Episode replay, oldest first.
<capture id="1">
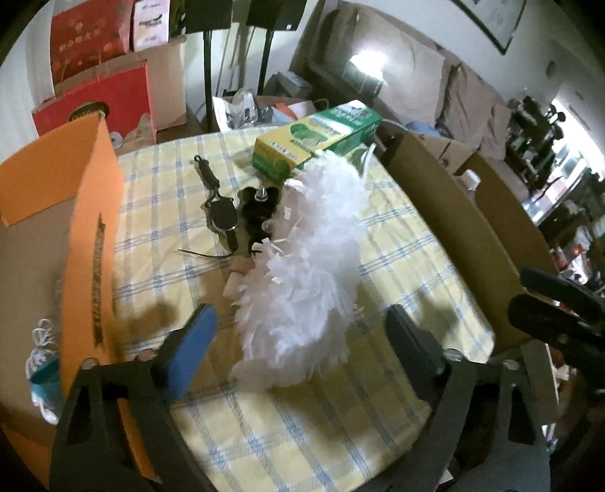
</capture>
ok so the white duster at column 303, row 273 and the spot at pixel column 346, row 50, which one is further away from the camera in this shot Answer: The spot at pixel column 346, row 50
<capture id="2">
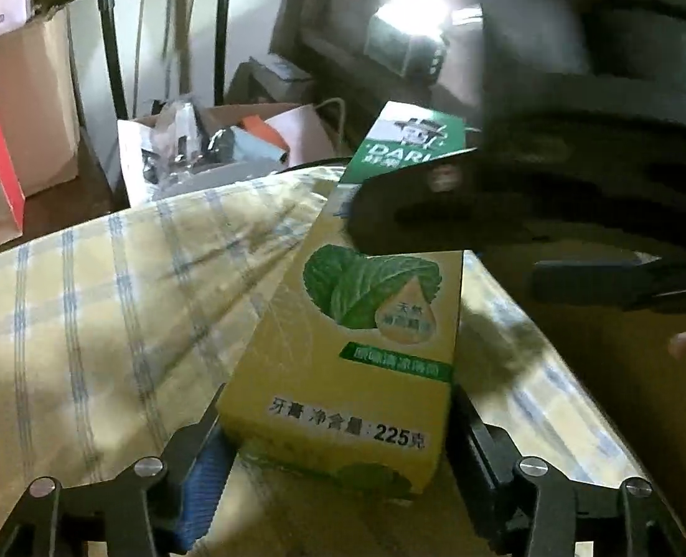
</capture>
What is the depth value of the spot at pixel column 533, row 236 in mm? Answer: 64 millimetres
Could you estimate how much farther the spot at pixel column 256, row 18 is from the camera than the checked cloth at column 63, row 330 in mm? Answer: 637 millimetres
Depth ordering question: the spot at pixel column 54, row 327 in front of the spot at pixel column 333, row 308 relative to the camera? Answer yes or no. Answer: No
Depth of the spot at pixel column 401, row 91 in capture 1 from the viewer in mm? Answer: 724 millimetres
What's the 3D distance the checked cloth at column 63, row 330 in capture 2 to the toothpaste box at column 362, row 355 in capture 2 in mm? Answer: 134 millimetres
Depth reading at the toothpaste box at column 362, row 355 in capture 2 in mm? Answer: 98 millimetres
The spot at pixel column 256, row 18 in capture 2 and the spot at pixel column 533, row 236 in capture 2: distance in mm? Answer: 982 millimetres
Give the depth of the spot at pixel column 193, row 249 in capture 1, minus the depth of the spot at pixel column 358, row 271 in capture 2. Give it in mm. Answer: 66 millimetres
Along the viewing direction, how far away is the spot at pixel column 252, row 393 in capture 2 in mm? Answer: 88 millimetres
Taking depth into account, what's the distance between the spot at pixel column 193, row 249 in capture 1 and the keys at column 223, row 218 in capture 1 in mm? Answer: 39 millimetres
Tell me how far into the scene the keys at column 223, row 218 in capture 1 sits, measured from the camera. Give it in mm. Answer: 198 millimetres
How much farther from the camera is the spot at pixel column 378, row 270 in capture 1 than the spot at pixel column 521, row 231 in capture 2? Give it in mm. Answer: 149 millimetres
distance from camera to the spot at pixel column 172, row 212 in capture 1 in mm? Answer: 199 millimetres
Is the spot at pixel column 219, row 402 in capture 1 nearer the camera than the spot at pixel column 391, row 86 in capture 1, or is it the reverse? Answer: The spot at pixel column 219, row 402 in capture 1
